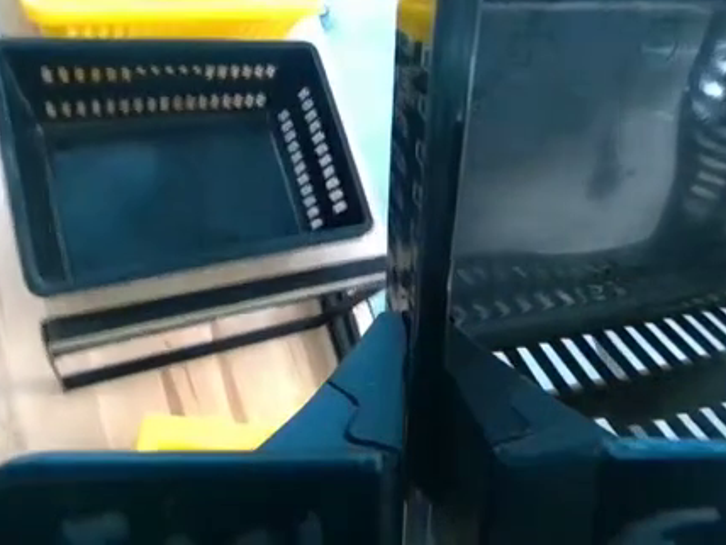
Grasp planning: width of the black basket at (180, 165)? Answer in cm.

16.0 centimetres

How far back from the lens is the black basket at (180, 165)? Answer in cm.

31.1 centimetres

